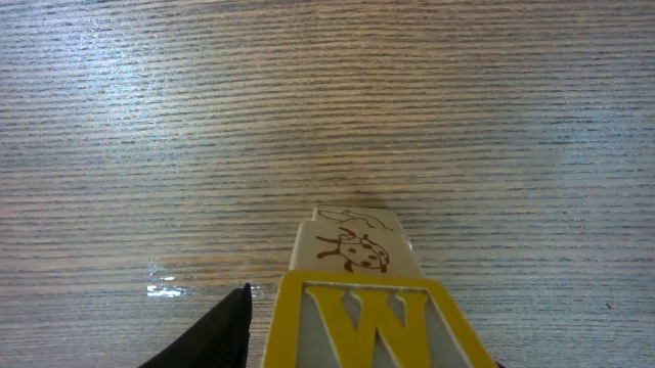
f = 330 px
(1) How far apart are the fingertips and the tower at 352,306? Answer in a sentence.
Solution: Measured from the fingertips, the tower at 352,306 is 0.031 m away.
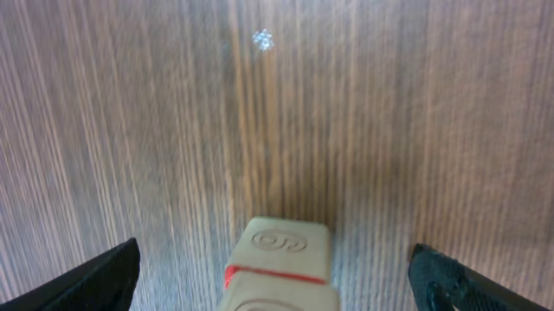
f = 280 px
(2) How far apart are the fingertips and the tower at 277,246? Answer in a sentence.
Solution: Measured from the fingertips, the tower at 277,246 is 0.008 m away.
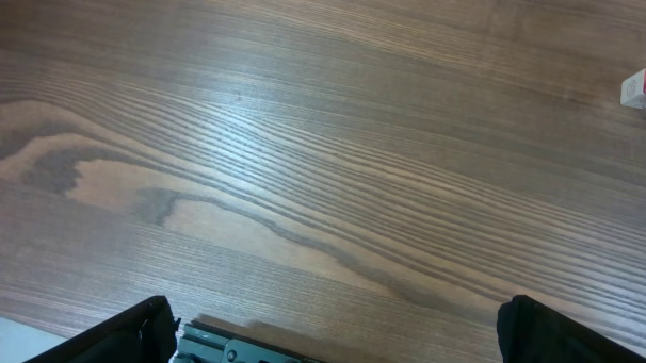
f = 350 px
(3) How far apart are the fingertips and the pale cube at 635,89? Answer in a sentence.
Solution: Measured from the fingertips, the pale cube at 635,89 is 0.435 m away.
